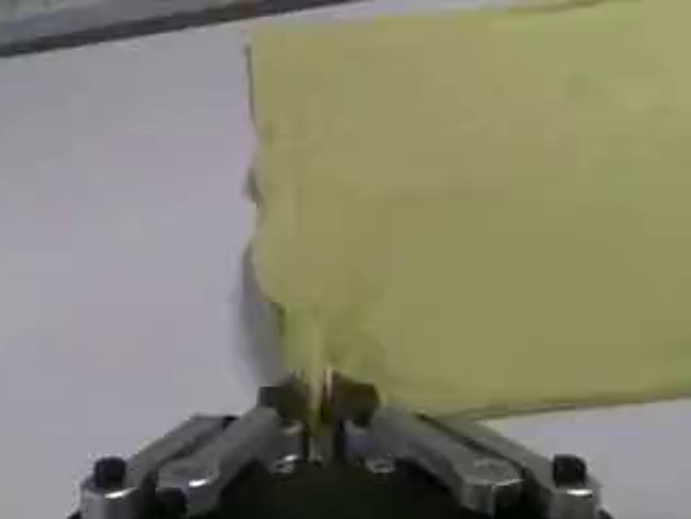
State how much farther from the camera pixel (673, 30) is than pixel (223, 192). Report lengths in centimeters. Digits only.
12.0

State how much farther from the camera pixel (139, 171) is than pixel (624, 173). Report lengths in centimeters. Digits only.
5.2

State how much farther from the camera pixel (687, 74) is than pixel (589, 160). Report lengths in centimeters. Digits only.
7.0

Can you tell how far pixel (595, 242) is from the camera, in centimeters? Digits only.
28.7

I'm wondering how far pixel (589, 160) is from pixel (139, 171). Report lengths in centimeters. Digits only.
23.4

